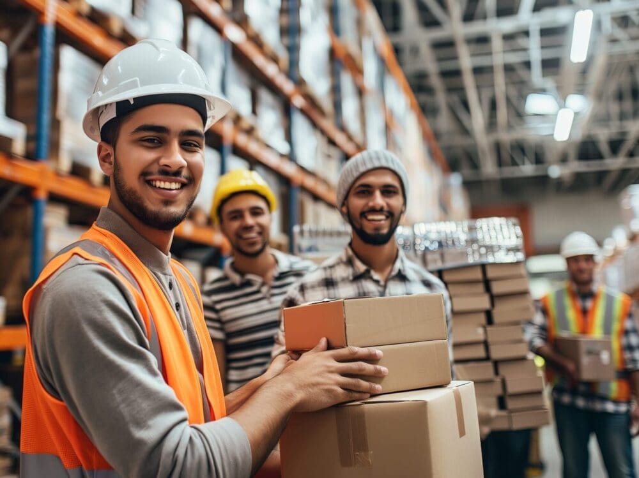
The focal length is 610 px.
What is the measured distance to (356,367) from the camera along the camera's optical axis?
1547mm

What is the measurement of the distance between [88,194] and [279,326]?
3.93ft

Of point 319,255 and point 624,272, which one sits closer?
point 319,255

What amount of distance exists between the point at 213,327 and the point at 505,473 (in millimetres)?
2386

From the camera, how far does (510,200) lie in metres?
25.8

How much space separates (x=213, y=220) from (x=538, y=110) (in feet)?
51.7

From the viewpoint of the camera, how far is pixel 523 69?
15.7 m

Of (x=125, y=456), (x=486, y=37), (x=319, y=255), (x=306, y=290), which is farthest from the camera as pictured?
(x=486, y=37)

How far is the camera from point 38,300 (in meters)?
1.28

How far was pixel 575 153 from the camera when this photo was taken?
22.0 metres

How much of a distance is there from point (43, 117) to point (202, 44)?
1.76 meters

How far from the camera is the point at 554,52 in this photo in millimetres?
14844

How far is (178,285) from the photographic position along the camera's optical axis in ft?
5.44

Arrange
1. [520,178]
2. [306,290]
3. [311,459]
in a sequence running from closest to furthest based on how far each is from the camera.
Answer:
1. [311,459]
2. [306,290]
3. [520,178]

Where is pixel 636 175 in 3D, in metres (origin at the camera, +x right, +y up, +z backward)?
(12.36, 2.49, -23.77)

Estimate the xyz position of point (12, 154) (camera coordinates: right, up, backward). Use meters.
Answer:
(-1.36, 0.37, -2.69)

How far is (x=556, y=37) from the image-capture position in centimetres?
1510

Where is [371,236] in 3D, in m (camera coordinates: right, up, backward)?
(0.24, 0.01, -2.81)

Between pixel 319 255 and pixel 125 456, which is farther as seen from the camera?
pixel 319 255

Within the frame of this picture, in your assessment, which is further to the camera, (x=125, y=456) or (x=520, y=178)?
(x=520, y=178)

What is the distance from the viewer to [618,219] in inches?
958

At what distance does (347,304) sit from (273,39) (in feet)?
14.1

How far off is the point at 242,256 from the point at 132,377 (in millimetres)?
2219
